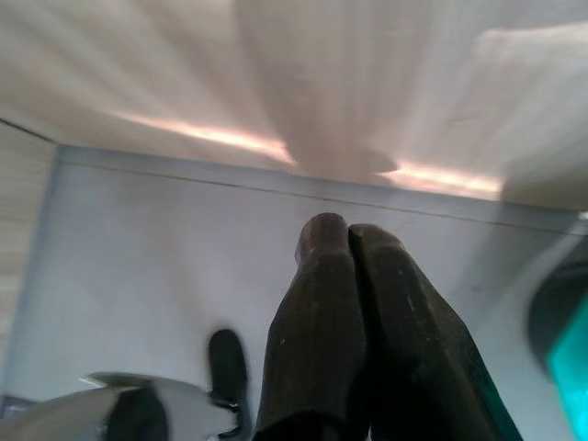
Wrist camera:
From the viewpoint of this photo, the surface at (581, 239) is 57 centimeters away.
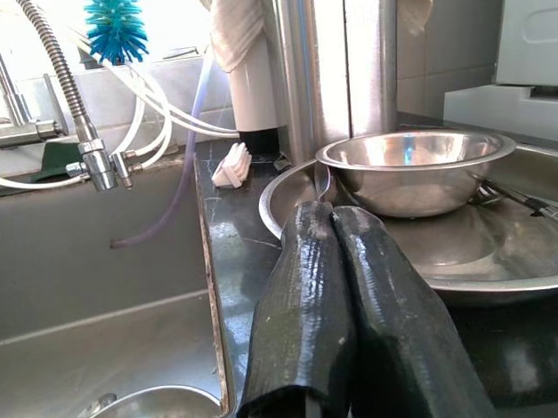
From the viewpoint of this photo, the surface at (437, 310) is 6 centimeters away.
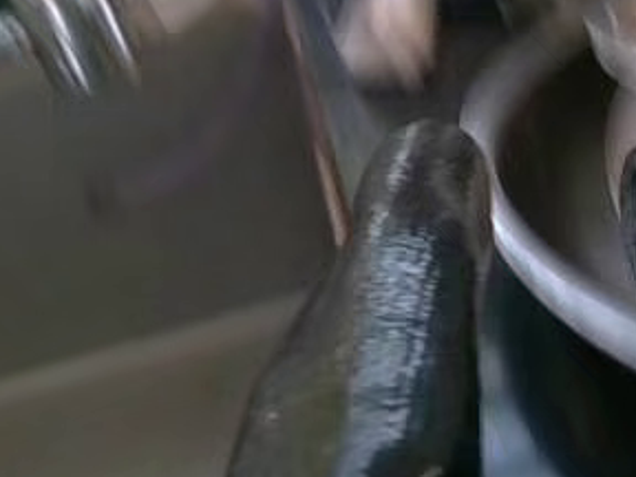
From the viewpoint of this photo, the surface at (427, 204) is 8 centimeters away.
